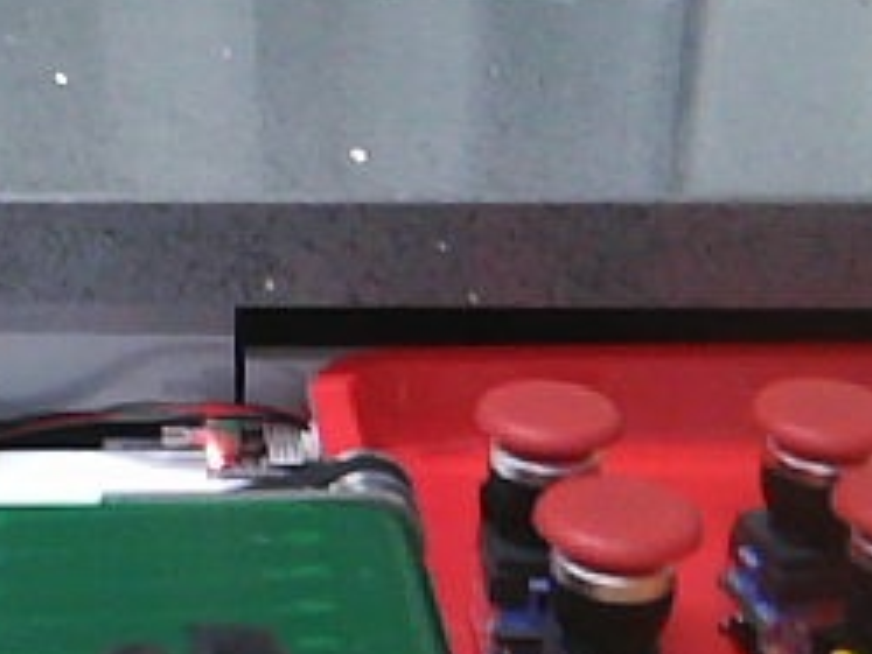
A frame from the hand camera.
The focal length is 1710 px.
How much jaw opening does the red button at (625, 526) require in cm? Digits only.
3.7
